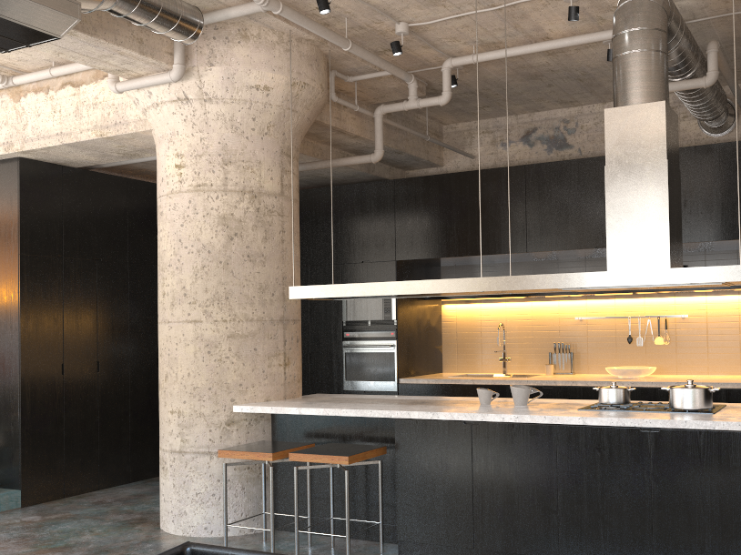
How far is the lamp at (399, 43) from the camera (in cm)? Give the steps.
Endpoints: (403, 21), (395, 56)
Physical size ≈ 27.5 cm
Size in pixels = √((403 − 395)² + (56 − 21)²) = 36 px
Focal length ≈ 810 px
Distance = focal length × physical size / size in pixels = 810 × 27.5 / 36 = 618.8 cm
